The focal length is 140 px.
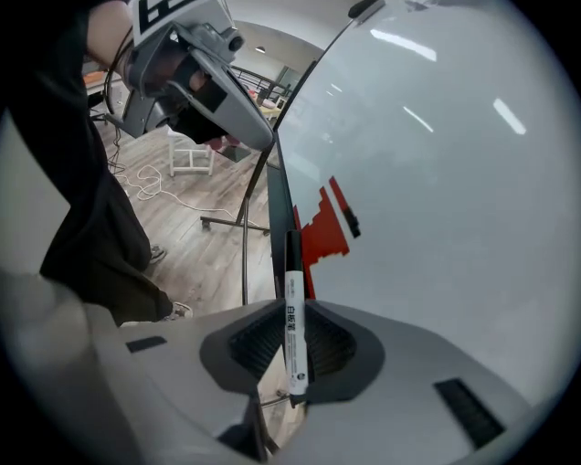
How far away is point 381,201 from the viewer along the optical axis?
10.9cm

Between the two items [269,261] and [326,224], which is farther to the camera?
[269,261]

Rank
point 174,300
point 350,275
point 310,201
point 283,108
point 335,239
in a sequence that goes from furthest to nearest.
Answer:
point 174,300 > point 283,108 > point 310,201 > point 335,239 > point 350,275

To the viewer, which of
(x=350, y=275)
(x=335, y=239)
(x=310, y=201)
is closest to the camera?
(x=350, y=275)

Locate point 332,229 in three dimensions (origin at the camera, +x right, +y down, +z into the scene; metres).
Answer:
(0.050, -0.003, 0.163)

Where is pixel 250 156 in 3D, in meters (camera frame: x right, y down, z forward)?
(-0.570, -1.079, 1.790)

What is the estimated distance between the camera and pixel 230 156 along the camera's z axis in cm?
155.3

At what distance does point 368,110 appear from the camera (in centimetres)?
12.4

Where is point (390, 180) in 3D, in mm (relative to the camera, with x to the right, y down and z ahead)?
(89, -46, 102)

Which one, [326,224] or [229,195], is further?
[229,195]

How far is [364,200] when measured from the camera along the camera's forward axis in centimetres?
12.5

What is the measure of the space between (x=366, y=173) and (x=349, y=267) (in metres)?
0.10

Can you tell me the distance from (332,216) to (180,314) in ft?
2.87

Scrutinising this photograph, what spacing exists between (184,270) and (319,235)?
0.96 meters

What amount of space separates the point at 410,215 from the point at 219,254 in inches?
42.02

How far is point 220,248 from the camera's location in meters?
0.97

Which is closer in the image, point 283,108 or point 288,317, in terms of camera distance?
point 288,317

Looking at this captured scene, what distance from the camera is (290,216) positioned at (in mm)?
246

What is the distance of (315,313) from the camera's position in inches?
3.70

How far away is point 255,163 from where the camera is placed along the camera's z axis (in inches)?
68.84

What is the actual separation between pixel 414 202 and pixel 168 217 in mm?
1296

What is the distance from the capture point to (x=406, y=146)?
0.09m

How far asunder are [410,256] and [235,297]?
0.98 m
